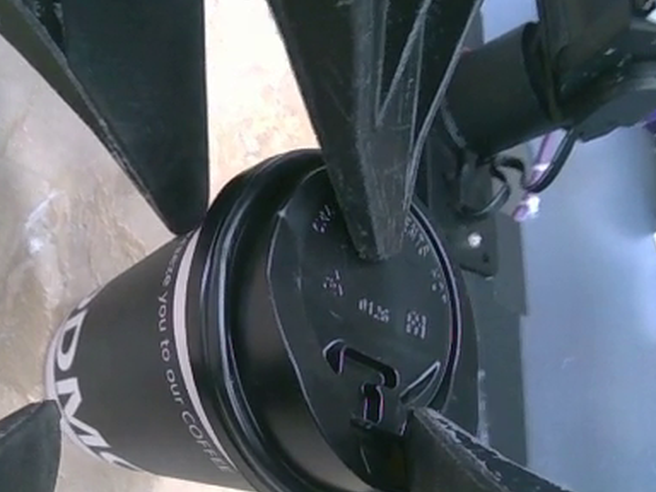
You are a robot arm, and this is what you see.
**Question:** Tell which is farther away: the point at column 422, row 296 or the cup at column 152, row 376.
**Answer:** point at column 422, row 296

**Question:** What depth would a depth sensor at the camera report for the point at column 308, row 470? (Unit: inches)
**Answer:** 5.2

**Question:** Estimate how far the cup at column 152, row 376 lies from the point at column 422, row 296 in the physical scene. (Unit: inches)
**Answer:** 2.7

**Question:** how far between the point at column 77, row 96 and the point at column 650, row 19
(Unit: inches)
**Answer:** 10.3

